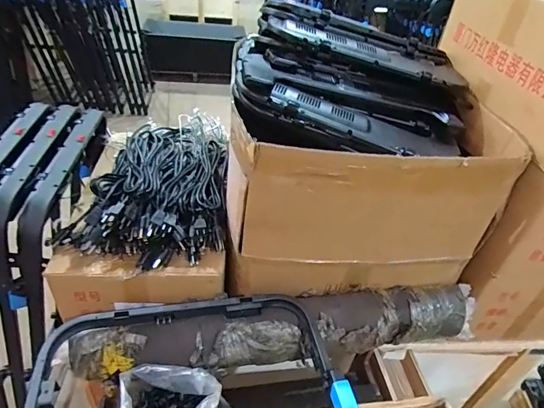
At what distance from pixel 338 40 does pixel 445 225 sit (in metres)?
0.453

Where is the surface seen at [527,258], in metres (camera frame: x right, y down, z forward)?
(0.547, 0.116, 0.846)

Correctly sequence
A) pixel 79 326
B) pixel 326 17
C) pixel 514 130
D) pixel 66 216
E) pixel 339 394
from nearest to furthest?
pixel 339 394 < pixel 79 326 < pixel 514 130 < pixel 326 17 < pixel 66 216

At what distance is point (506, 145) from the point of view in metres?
0.821

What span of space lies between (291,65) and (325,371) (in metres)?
0.595

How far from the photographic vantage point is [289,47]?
3.005 feet

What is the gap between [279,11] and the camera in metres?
0.900

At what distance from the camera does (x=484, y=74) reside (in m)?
0.904

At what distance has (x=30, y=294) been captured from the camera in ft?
2.692

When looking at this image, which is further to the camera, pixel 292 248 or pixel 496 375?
pixel 496 375

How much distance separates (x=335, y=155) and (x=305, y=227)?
6.97 inches

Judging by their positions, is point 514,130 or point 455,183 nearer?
point 455,183

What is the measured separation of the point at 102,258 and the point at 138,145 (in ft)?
1.021

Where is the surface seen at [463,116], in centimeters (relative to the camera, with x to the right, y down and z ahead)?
(45.2, -20.7, 93.4)

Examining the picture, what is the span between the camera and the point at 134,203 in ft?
2.653

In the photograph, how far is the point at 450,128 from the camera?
0.875m

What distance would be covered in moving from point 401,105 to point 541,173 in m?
0.301

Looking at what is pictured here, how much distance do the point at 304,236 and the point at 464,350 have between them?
0.641m

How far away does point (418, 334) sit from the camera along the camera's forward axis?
87.4cm

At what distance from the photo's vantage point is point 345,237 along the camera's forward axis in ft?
2.598

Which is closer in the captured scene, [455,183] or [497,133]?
[455,183]

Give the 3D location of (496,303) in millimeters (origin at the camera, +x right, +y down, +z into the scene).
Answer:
(540, 239, 953)

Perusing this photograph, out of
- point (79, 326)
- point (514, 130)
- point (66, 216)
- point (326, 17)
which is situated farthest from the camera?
point (66, 216)
